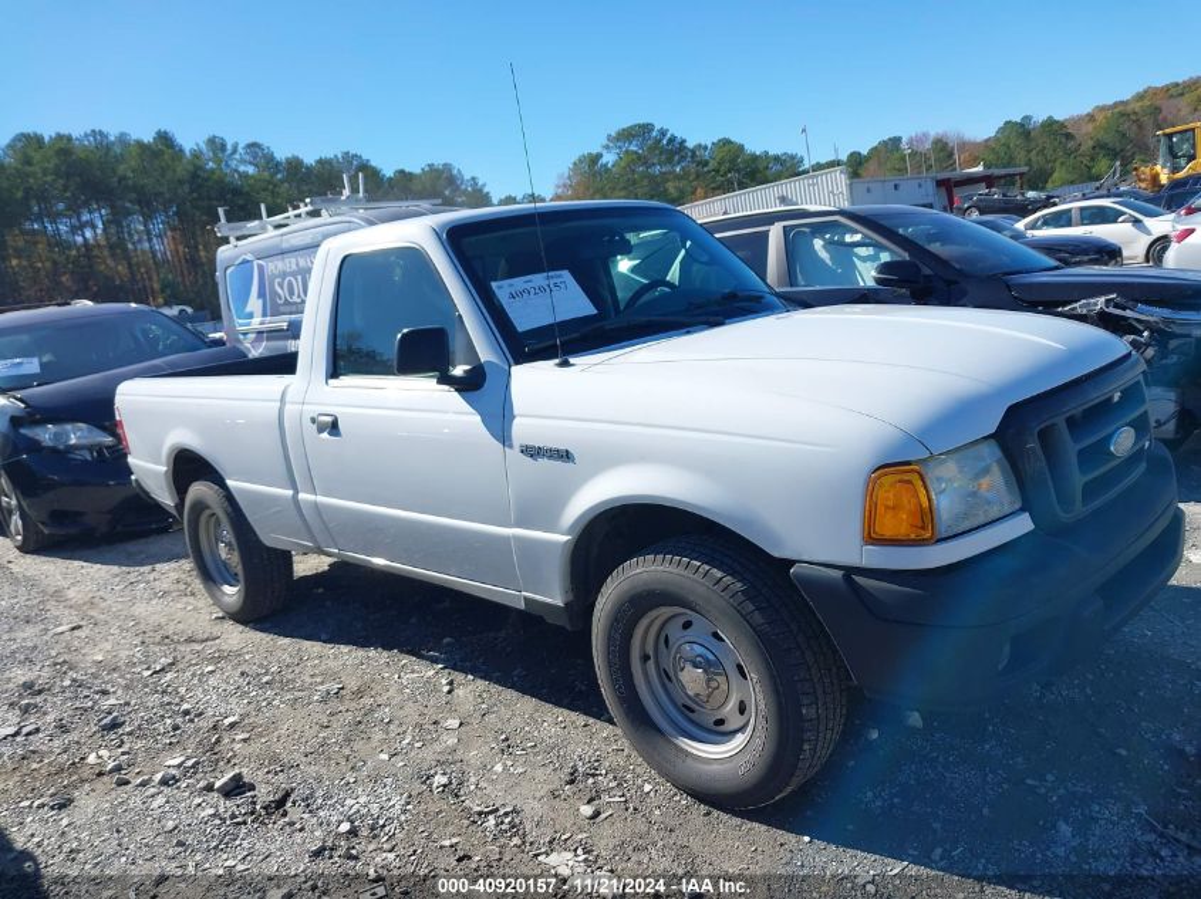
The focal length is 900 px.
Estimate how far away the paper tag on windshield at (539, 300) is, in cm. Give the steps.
Edge pixels: (491, 283), (597, 314)
Physical size ≈ 41.3 cm
Apparent size = √((597 - 491)² + (314 - 283)²) = 110 px
Distance = focal length · physical size / apparent size = 900 · 41.3 / 110 = 337.9 cm
